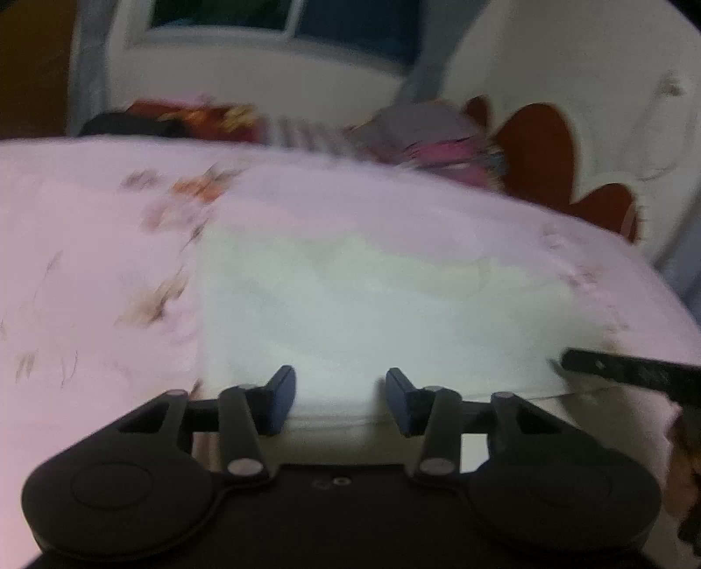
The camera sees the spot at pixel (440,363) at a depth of 0.212 m.
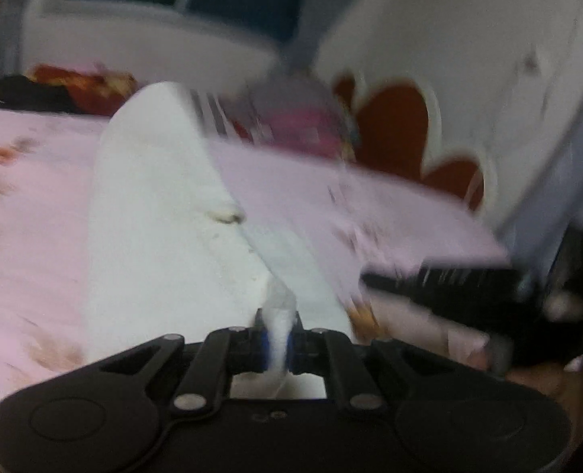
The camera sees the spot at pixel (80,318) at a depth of 0.186 m.
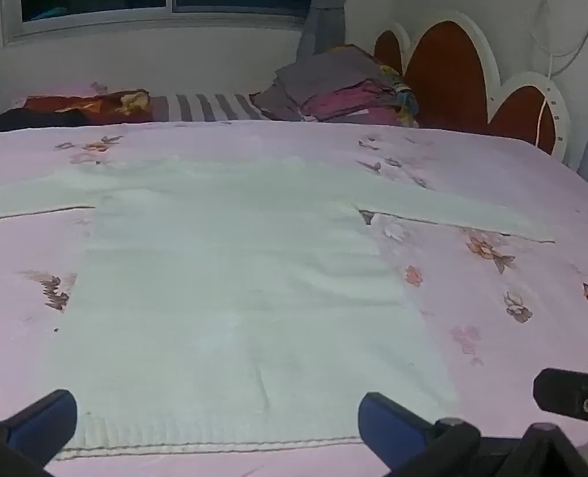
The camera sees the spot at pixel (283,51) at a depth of 2.217 m.
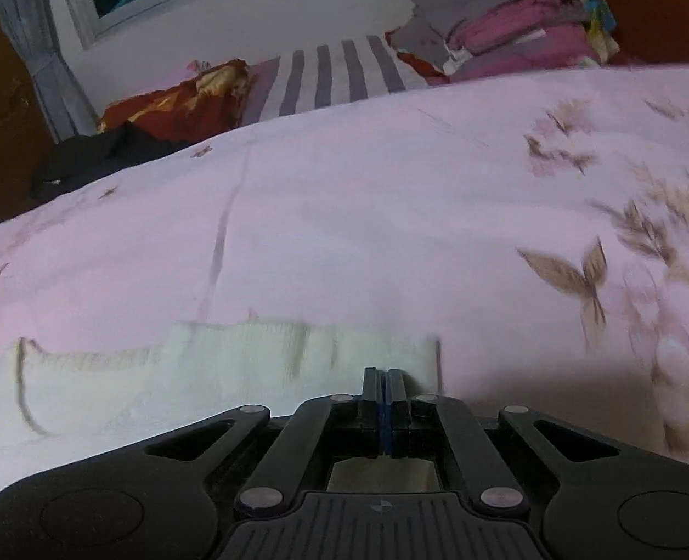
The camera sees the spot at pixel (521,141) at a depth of 0.256 m.
